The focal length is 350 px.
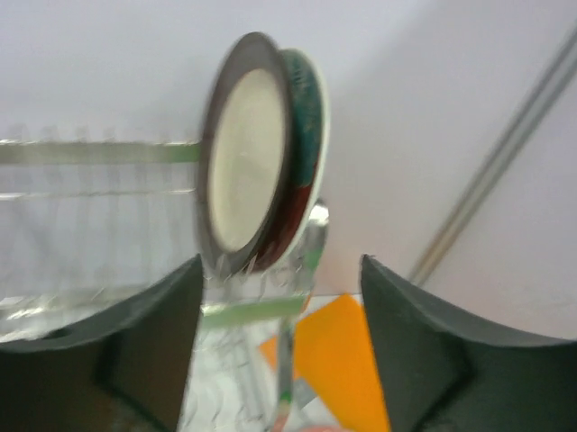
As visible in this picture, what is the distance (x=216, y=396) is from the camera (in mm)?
565

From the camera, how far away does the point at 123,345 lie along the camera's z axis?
0.240 feet

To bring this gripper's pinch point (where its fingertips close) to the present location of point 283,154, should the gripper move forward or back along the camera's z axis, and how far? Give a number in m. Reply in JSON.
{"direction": "forward", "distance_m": 0.100}

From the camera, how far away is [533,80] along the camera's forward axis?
19.66 inches

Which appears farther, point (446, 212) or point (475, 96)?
point (446, 212)

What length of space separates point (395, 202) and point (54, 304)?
625mm

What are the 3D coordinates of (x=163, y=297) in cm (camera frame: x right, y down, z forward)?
(-3.5, 2.3, 9.8)

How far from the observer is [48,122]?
1.343 ft

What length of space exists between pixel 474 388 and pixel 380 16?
1.439 ft

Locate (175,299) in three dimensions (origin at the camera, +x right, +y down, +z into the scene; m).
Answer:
(-0.034, 0.025, 0.106)

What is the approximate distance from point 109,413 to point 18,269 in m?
0.623

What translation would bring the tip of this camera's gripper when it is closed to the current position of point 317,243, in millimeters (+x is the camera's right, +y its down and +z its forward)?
(30, 4, 174)

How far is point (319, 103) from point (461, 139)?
15.12 inches

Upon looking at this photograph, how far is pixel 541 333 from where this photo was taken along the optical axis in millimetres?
516

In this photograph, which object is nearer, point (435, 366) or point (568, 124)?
point (435, 366)

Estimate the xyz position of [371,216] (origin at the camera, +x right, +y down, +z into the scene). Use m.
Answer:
(0.151, -0.001, 0.627)

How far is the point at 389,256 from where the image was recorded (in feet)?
2.353

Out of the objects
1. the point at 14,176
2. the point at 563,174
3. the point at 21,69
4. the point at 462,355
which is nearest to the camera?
the point at 462,355

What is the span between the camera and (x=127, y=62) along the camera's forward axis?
38.2 centimetres

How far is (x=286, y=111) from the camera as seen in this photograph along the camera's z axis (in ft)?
0.811

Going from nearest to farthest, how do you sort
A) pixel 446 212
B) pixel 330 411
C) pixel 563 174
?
pixel 563 174 → pixel 330 411 → pixel 446 212

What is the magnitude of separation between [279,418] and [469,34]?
553 mm

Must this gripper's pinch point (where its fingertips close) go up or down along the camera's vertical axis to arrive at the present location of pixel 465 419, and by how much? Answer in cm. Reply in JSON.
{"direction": "down", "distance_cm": 1.8}

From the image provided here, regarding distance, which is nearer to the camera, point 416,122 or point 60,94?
point 60,94

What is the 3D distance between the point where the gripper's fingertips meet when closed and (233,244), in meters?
0.191

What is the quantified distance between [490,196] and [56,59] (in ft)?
2.134

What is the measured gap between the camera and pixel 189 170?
48.7cm
